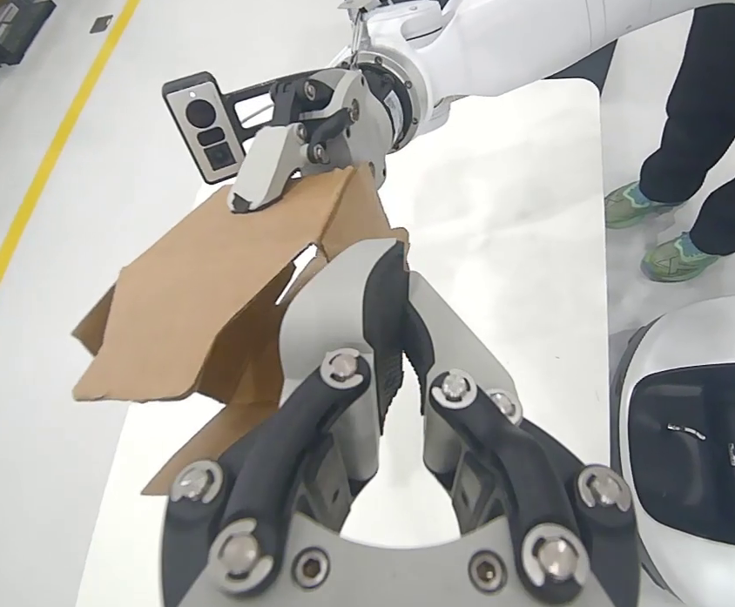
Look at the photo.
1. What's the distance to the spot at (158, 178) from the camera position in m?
1.640 m
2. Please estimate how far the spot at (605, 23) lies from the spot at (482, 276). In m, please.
0.287 m
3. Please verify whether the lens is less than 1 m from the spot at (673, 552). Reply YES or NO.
YES
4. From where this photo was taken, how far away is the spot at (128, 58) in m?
1.937 m
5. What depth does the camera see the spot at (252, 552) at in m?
0.062 m
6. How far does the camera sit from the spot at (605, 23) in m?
0.281 m
